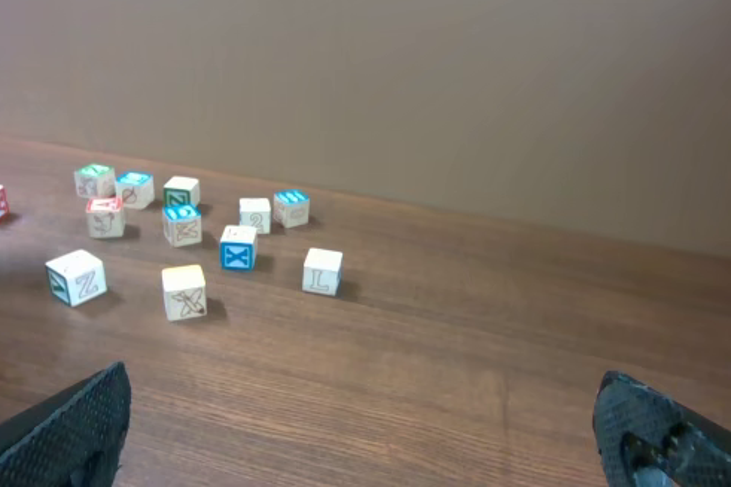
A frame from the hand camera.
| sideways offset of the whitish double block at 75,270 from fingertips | 22 centimetres left |
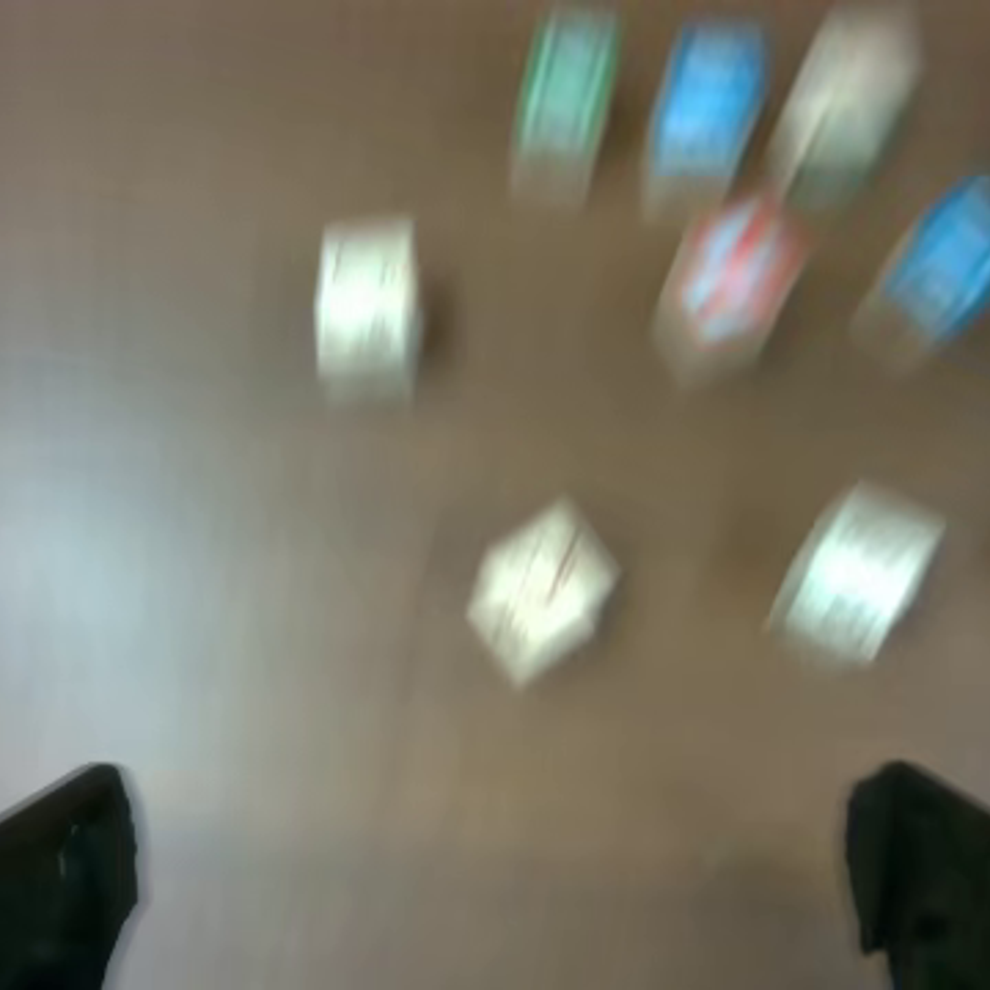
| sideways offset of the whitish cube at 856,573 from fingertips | 10 centimetres right |
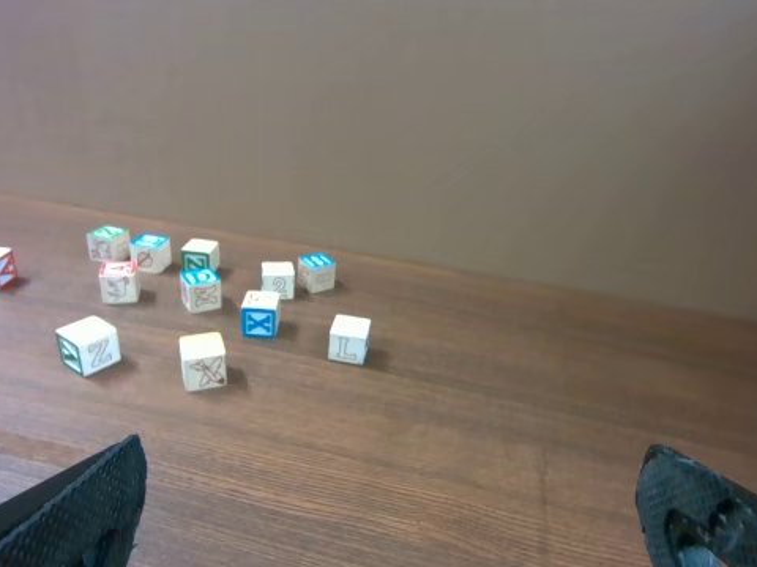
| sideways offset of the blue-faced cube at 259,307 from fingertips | 12 centimetres left |
